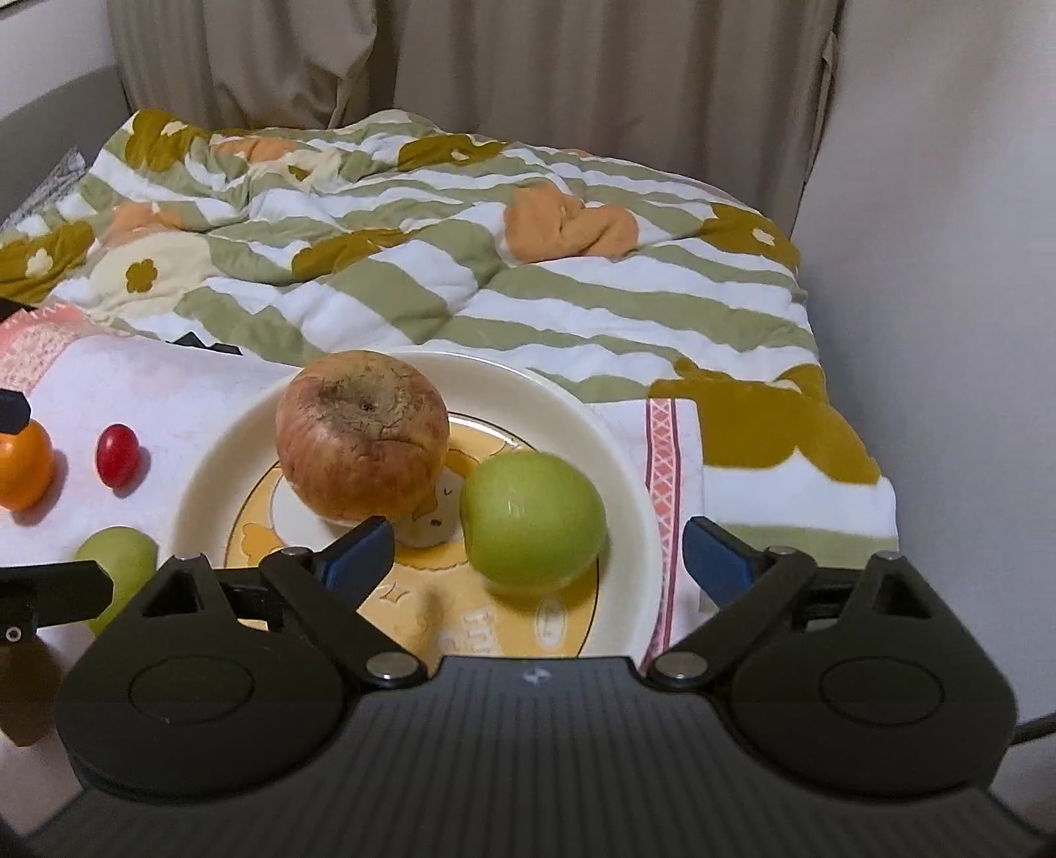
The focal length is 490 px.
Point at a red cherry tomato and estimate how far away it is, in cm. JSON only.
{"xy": [117, 455], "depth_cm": 19.1}
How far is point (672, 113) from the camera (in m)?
1.07
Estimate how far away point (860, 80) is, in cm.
66.6
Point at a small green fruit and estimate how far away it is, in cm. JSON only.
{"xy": [531, 521], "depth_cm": 16.3}
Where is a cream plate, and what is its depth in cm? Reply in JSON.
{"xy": [218, 462], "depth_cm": 18.9}
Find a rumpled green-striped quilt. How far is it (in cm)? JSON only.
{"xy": [528, 277], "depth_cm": 69.4}
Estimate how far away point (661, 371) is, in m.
0.48
